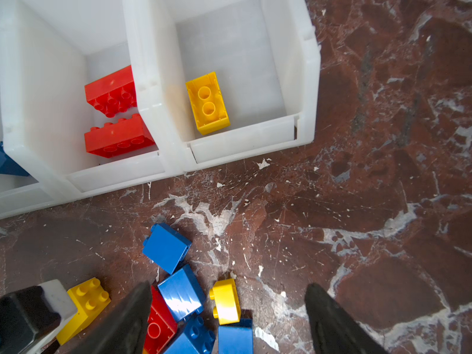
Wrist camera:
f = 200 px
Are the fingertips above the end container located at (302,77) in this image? No
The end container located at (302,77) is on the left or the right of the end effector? Right
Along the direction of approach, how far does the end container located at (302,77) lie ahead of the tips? 9.5 cm
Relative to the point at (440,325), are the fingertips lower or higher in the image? Higher
